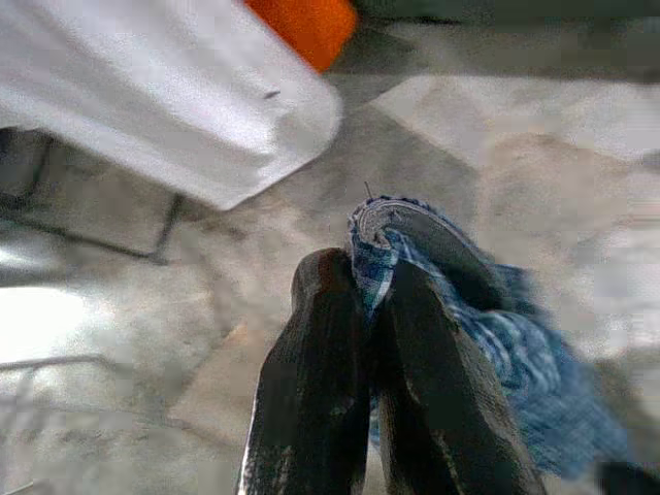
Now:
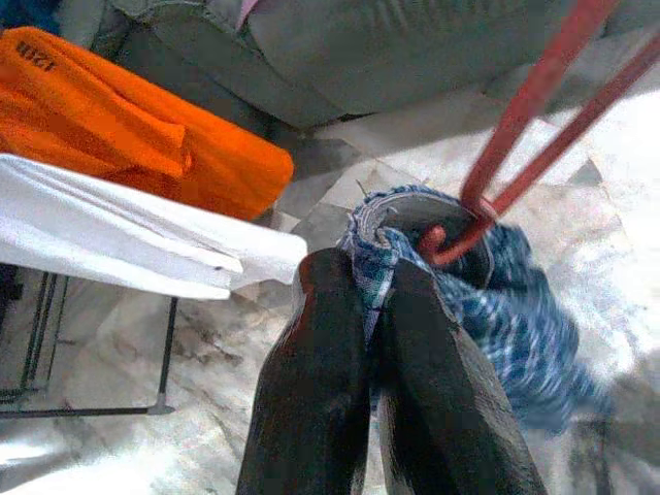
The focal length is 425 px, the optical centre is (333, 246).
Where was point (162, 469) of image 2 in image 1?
[145, 313]
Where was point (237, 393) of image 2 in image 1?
[234, 265]
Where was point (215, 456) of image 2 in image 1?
[198, 315]
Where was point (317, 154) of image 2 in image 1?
[381, 50]
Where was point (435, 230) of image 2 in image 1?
moved
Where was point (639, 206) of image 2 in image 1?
out of view
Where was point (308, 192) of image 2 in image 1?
[360, 90]
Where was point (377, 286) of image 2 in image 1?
moved
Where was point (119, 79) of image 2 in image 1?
out of view
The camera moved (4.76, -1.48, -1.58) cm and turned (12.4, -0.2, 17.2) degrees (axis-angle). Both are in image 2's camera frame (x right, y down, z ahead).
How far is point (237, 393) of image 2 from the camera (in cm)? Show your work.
In image 1: (234, 265)
Lens distortion: small
With the camera's turn undone = (234, 265) rotated by (-12.4, 0.2, -17.2) degrees = (256, 388)
Disparity in x = 256 − 237 = 19 px
Pixels from centre = 256 − 333 = -77 px
Depth = (focal length × move right − pixels from centre × move ahead) ÷ disparity = (425 × 4.76 − (-77) × (-1.58)) ÷ 19 = (2023 − 121.66) ÷ 19 = 1901.34 ÷ 19 = 100.1 cm
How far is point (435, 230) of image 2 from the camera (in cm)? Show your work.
In image 1: it moved, so can't triangulate
Estimated depth ≈ 12.4 cm
